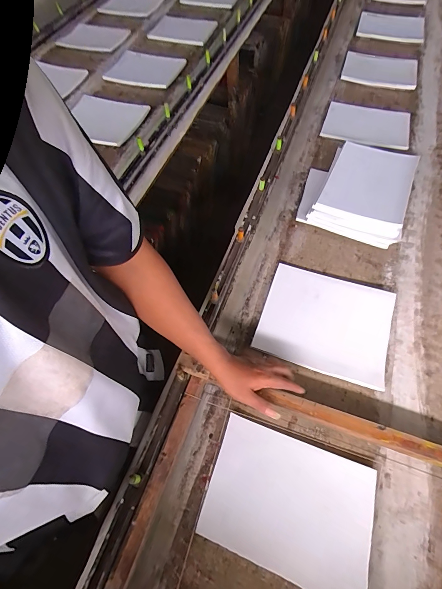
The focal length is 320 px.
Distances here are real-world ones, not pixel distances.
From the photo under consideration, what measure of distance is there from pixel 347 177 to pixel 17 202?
79.1cm

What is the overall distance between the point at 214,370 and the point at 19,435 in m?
0.31

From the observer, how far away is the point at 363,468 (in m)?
0.55

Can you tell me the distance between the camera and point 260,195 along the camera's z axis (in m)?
0.85

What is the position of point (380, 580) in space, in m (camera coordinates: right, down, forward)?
(0.245, 0.440, 0.485)

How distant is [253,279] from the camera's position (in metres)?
0.77

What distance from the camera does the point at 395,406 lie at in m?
0.62

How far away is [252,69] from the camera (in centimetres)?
190.6

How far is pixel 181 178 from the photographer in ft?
4.83

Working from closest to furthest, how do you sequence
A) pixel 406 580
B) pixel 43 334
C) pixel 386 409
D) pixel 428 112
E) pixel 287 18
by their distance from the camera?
1. pixel 43 334
2. pixel 406 580
3. pixel 386 409
4. pixel 428 112
5. pixel 287 18

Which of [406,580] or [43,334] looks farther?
[406,580]

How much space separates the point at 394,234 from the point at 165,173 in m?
1.06

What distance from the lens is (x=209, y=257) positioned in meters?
1.62

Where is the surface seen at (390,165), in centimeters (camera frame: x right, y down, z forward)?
(44.3, -33.7, 82.5)

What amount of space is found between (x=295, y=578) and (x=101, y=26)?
1795mm

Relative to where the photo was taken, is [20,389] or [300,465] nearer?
[20,389]

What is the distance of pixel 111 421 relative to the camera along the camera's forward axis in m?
0.42

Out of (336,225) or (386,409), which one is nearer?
(386,409)

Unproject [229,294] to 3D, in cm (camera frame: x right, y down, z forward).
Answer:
(1.9, 0.0, 75.2)

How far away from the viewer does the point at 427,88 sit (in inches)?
43.67

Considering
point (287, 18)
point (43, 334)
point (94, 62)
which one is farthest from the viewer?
point (287, 18)

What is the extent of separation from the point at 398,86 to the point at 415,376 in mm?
1006

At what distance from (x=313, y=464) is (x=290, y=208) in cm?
62.3
